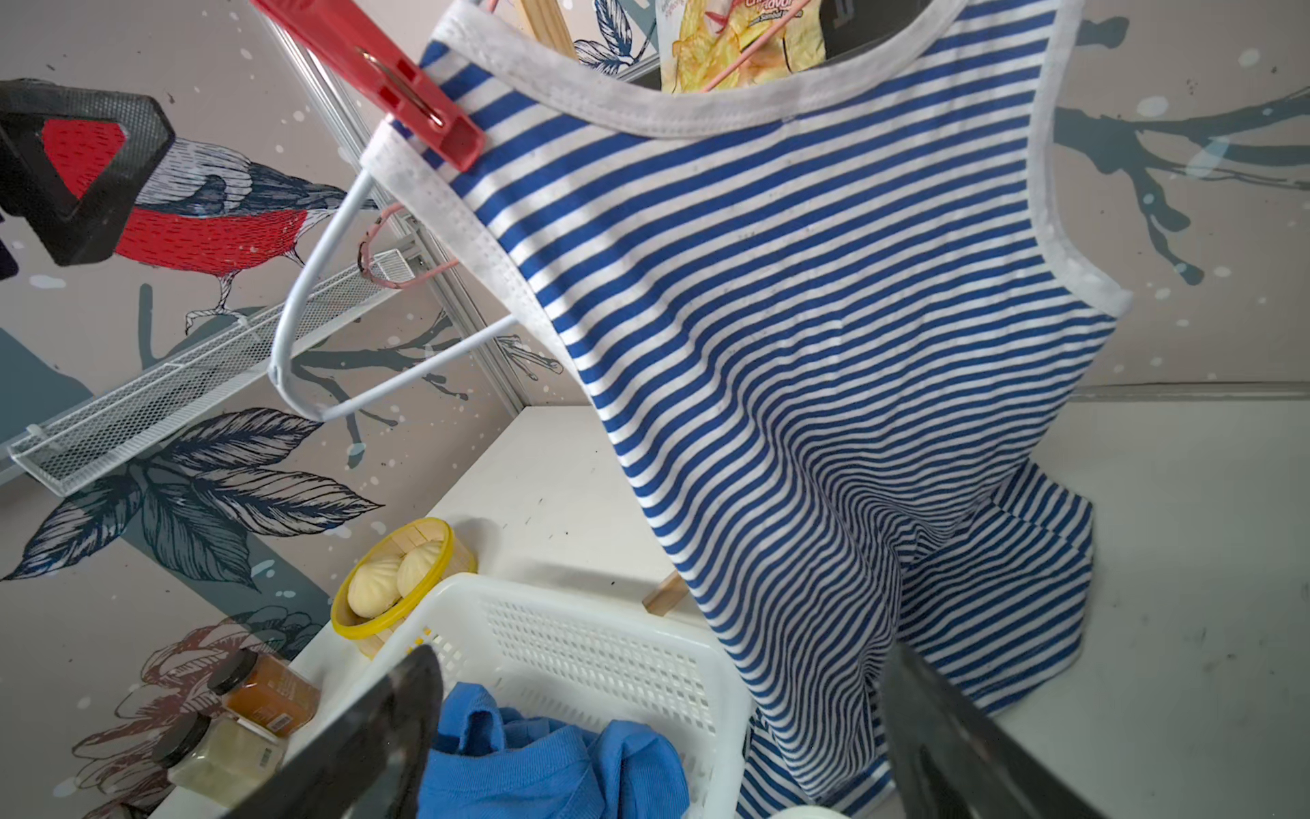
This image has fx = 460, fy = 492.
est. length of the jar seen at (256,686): 110 millimeters.
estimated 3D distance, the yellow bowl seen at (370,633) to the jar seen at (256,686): 118 millimeters.
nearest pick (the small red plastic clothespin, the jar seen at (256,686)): The small red plastic clothespin.
